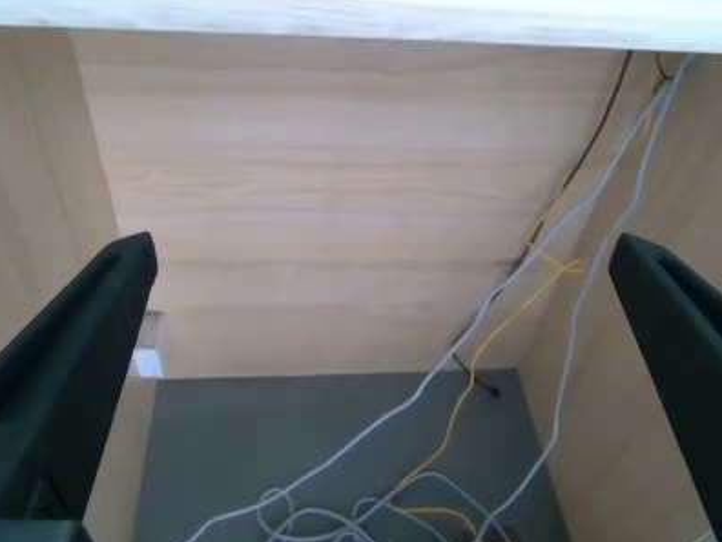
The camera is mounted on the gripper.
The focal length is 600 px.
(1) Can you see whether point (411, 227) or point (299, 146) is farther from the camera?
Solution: Point (411, 227)
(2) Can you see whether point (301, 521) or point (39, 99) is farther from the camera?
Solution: Point (301, 521)
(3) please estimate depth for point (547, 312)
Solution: 106.8 cm
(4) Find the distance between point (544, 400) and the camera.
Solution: 109.5 cm
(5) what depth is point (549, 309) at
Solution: 106.1 cm
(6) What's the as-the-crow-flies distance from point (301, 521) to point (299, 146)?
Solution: 61.0 cm
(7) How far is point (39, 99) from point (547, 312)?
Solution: 84.6 cm
